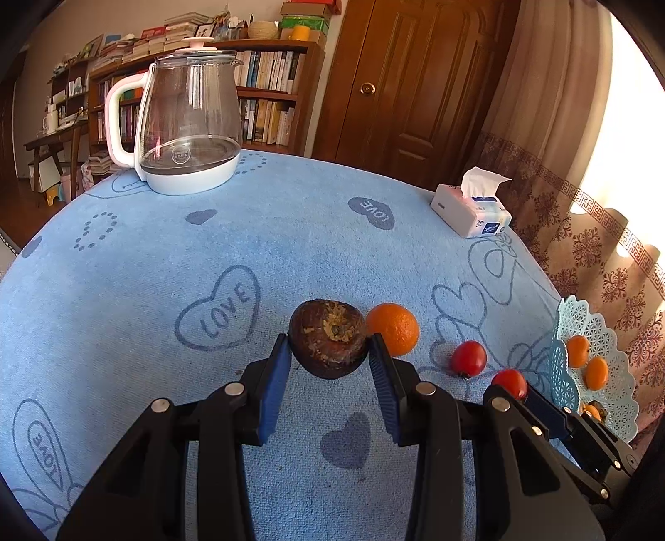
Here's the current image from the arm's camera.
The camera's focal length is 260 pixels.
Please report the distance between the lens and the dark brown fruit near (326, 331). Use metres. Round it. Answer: 0.11 m
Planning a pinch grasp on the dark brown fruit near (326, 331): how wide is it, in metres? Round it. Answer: 0.04 m
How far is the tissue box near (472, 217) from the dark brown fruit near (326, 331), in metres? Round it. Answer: 0.31 m
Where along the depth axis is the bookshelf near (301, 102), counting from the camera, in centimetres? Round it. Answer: 91 cm
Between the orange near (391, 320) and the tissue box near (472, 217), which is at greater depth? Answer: the tissue box
